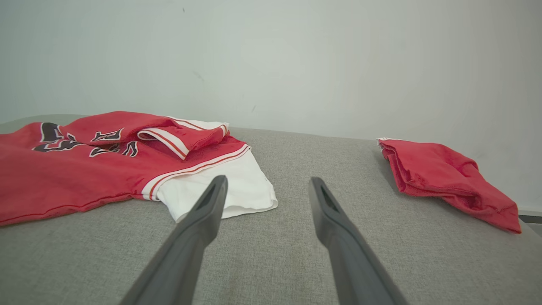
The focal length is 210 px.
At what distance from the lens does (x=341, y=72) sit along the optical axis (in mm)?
550

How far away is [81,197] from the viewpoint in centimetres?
21.7

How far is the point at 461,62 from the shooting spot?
1.663 feet

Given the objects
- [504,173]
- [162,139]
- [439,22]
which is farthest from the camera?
[504,173]

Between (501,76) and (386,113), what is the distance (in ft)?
0.98

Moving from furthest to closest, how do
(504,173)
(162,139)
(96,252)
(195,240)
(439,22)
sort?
(504,173) → (439,22) → (162,139) → (96,252) → (195,240)

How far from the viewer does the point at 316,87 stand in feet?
1.89

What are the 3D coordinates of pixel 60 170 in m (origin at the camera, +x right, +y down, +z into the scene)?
(-0.229, 0.021, 0.218)

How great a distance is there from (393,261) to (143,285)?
0.712 feet

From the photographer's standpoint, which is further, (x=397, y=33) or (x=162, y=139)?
(x=397, y=33)

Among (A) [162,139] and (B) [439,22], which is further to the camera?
(B) [439,22]

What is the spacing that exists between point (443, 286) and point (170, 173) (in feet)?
0.99

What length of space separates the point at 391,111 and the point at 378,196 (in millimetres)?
411

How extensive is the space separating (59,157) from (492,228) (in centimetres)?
52.2

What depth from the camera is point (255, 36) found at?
20.90 inches

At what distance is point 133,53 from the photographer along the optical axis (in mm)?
587

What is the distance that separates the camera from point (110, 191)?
0.749 feet

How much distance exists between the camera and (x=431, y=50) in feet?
1.65

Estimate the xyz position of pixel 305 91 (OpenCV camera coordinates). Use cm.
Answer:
(9.7, -16.7, 58.4)

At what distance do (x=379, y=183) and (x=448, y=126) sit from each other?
1.585ft

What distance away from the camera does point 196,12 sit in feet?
1.71

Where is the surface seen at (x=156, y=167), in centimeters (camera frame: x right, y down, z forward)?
(-14.5, 2.2, 26.4)

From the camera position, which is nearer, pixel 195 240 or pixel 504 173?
pixel 195 240
